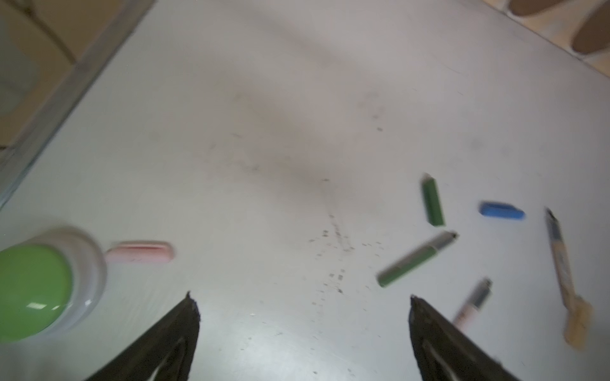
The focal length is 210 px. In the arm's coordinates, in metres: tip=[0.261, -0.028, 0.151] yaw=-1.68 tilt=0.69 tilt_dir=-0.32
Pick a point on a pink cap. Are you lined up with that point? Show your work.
Pink cap: at (140, 252)
Where the gripper would land if it went straight down: (278, 268)
Error right in the image ~ -0.143 m
Error up in the image ~ 0.018 m
Image right, in the arm's axes = (cos(yaw), sin(yaw)) = (cos(-1.68), sin(-1.68)) = (-0.109, -0.994)
Image up, in the arm's axes = (-sin(yaw), cos(yaw)) = (0.994, -0.109)
Move = error right * image right + error up * image up = -0.143 * (-0.109, -0.994) + 0.018 * (0.994, -0.109) = (0.033, 0.140) m
Target = tip + move = (0.261, -0.028) + (0.033, 0.140) = (0.294, 0.112) m
Length of the move = sqrt(0.033**2 + 0.140**2) = 0.144 m
Lined up (within 0.02 m)? 0.144 >= 0.02, so no
